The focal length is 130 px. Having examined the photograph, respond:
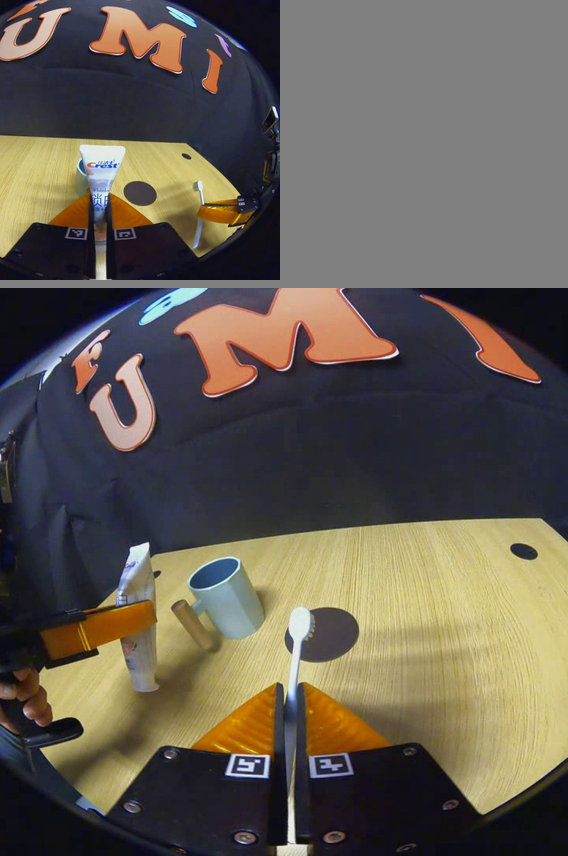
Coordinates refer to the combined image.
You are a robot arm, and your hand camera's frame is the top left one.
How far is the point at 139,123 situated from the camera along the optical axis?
21.98 inches

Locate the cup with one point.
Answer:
[81,174]

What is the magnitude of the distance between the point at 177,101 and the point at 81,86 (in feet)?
1.443

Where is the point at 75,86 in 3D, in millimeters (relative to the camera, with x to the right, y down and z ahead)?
(-213, -223, 362)

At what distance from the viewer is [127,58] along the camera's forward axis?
374 millimetres

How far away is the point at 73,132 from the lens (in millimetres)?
467

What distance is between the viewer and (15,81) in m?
0.233

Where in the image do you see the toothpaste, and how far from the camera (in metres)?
(102,167), 0.113 metres

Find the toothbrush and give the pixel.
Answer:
(198, 234)

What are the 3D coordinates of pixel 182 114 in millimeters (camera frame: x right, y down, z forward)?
(236, -146, 631)

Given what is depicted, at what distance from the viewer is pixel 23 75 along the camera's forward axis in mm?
239

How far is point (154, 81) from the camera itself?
18.26 inches

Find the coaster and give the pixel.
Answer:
[140, 193]

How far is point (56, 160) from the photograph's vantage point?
0.345 metres

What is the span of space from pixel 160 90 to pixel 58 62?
0.422 meters

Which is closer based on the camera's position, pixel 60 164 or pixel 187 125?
pixel 60 164

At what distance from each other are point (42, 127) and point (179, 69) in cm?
66.7

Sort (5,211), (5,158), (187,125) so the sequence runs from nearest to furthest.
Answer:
(5,211)
(5,158)
(187,125)

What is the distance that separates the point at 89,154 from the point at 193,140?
79.8 cm

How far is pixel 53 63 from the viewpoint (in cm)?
27.4

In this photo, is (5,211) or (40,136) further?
(40,136)
